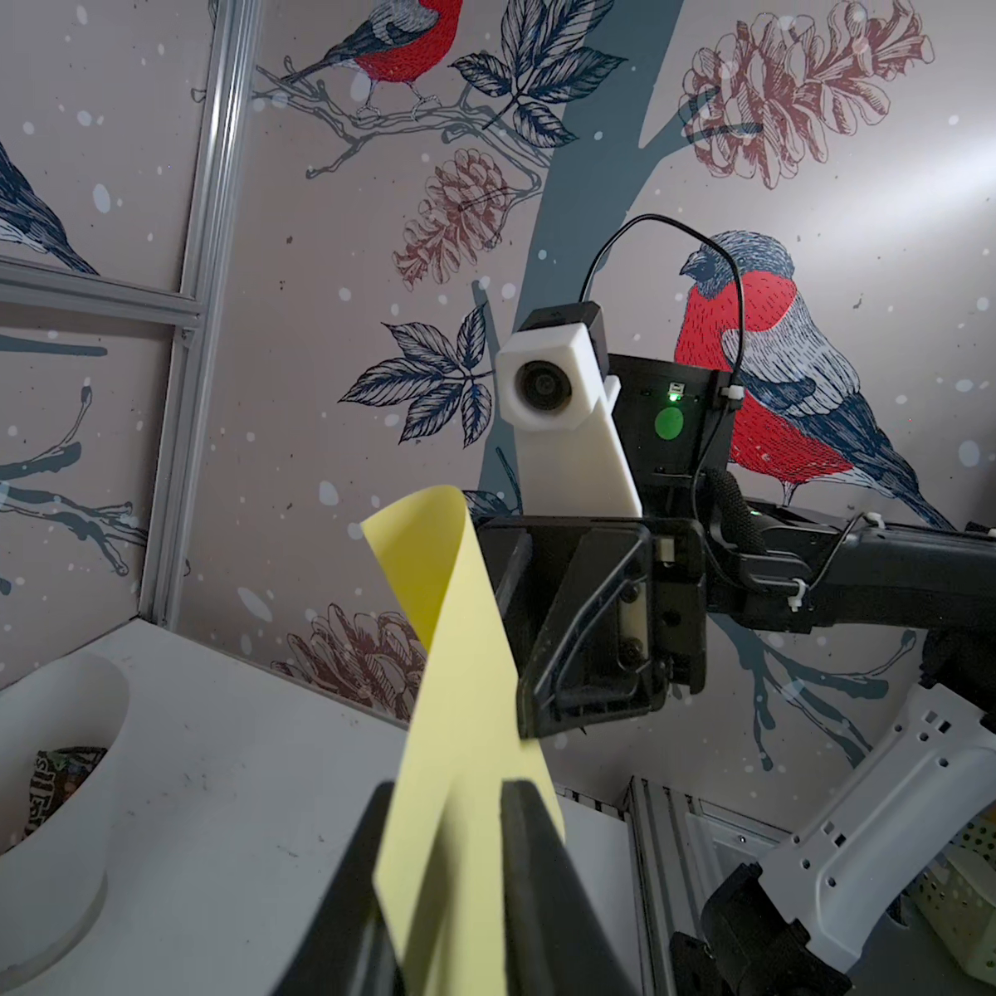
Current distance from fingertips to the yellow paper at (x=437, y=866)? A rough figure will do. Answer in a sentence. The fingertips are 0.02 m from the yellow paper at (x=437, y=866).
